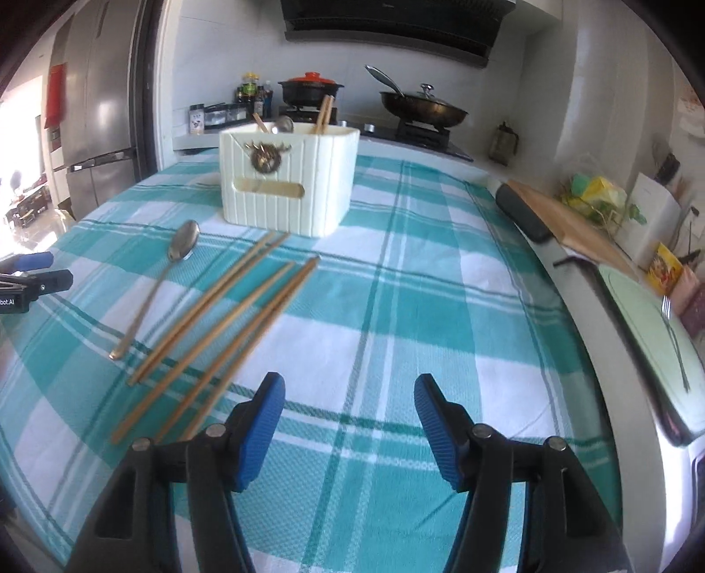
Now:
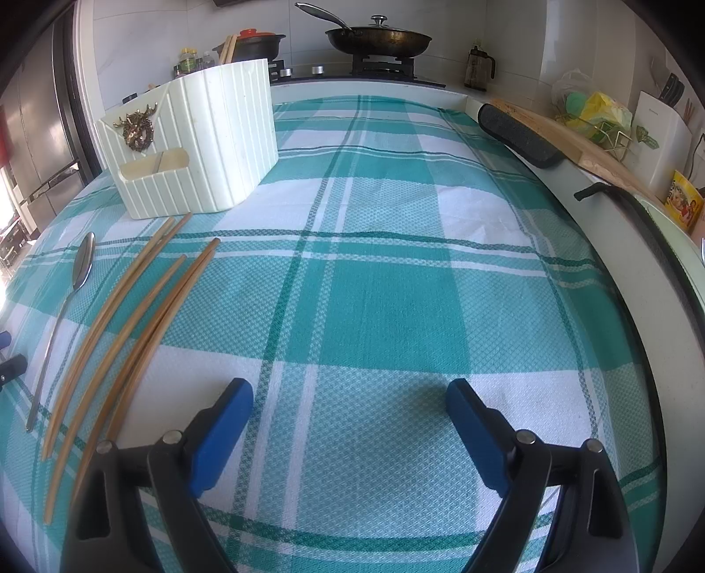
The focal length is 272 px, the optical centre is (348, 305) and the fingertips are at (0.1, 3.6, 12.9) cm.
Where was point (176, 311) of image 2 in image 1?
[294, 296]
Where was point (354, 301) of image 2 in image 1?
[411, 310]
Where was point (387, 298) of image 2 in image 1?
[430, 311]
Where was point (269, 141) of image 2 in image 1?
[348, 194]
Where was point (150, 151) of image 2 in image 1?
[272, 177]
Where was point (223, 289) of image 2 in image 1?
[328, 289]
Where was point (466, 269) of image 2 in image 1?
[474, 303]
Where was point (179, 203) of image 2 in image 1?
[281, 223]
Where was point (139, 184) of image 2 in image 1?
[249, 197]
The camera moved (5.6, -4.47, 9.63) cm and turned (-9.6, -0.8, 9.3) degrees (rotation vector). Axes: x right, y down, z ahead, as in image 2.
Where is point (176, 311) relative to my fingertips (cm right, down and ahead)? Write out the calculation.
In image 1: (294, 296)
Lens distortion: too large to triangulate
Estimated depth ≈ 14.1 cm
Right of the camera ≈ -10.5 cm
Down from the camera ≈ 0.4 cm
Offset = (right, down, depth) - fingertips = (-10.5, 0.4, 14.1) - (0.1, 3.6, 12.9) = (-10.6, -3.2, 1.2) cm
Would closing now pinch that exact spot? no
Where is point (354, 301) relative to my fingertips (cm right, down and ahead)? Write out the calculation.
In image 1: (411, 310)
Lens distortion: small
Without the rotation = (411, 310) rotated by (9.6, 0.8, -9.3) degrees = (412, 253)
Parallax in x = 412 - 354 = 58 px
Pixels from centre = 412 - 348 = 64 px
Depth = (focal length · move right - pixels from centre · move ahead) / parallax = (272 · 5.6 - 64 · 9.63) / 58 = (1523.2 - 616.32) / 58 = 906.88 / 58 = 15.6 cm
Right of the camera = (x - centre x) · depth / focal length = (354 - 348) · 15.6 / 272 = 0.3 cm
Down from the camera = (y - centre y) · depth / focal length = (301 - 305) · 15.6 / 272 = -0.2 cm
Offset = (right, down, depth) - fingertips = (0.3, -0.2, 15.6) - (0.1, 3.6, 12.9) = (0.2, -3.8, 2.7) cm
Would closing now pinch that exact spot? no
